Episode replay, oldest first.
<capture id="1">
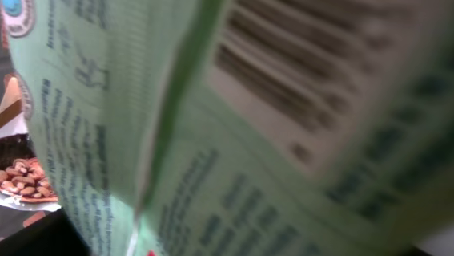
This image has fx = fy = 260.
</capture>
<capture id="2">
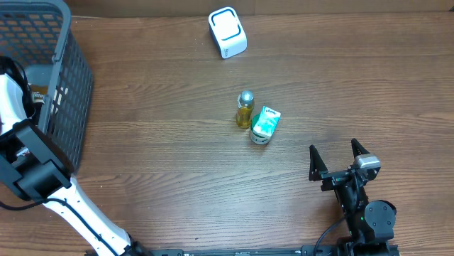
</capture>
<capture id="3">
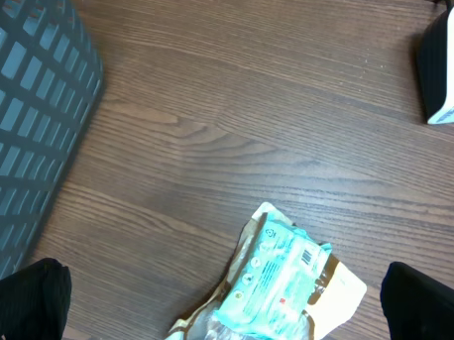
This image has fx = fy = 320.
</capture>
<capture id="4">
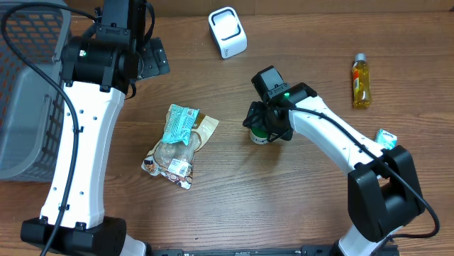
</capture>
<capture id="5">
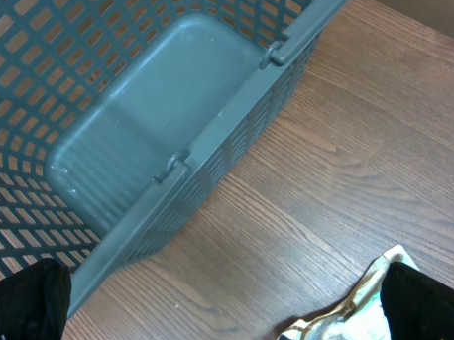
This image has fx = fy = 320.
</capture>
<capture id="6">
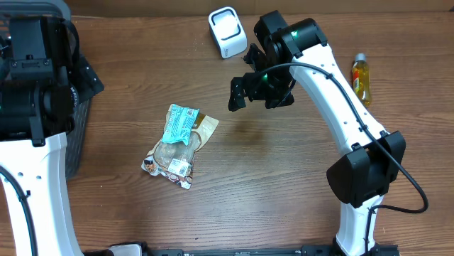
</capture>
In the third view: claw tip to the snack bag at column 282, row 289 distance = 26.6 cm
